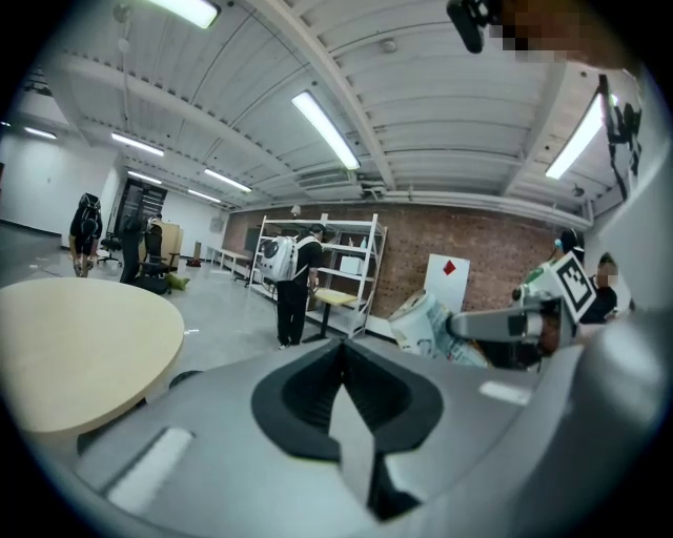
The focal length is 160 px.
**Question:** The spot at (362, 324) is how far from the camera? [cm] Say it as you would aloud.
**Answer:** Two hundred sixty-six centimetres.

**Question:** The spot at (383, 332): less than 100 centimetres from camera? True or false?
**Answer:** False.

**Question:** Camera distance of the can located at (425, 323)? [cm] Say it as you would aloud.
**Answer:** Thirteen centimetres.

